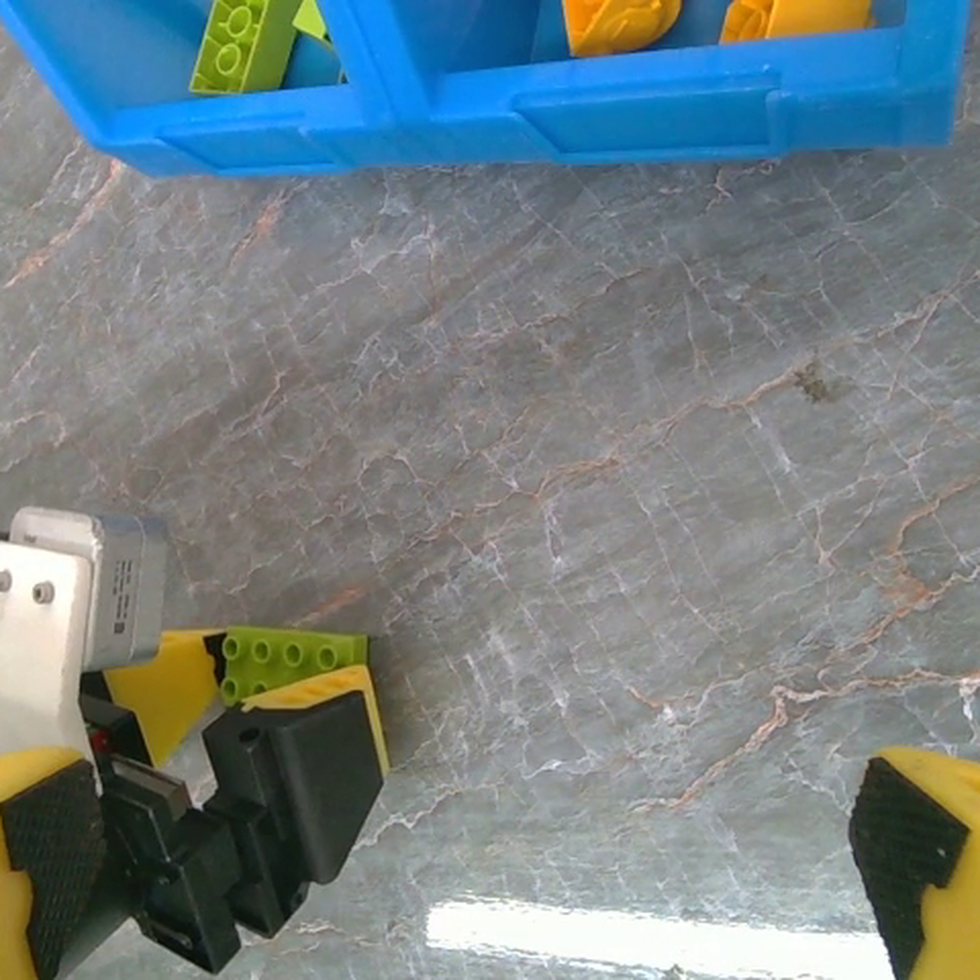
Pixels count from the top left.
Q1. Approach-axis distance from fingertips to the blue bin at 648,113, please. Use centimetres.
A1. 17.3 cm

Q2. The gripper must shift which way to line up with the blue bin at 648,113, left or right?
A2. right

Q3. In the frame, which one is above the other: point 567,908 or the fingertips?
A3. the fingertips

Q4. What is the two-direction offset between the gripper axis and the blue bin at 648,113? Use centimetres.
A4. right 4.8 cm, up 6.8 cm

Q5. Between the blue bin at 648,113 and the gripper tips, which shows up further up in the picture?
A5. the blue bin at 648,113

